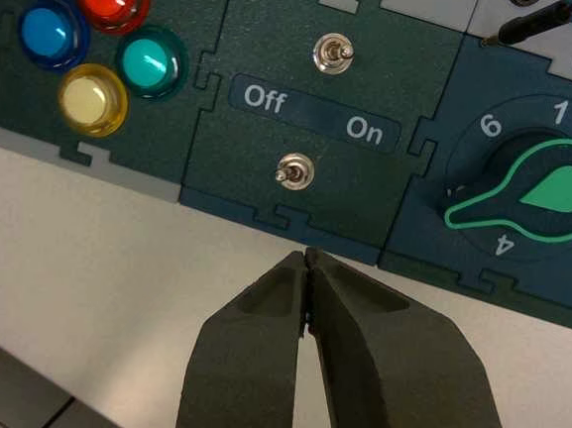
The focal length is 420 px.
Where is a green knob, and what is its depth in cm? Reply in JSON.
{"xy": [557, 191], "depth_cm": 16.3}
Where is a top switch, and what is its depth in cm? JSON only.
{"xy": [333, 54], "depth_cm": 18.0}
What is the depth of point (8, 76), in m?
0.197
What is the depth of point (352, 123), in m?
0.186
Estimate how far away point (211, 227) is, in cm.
27.6
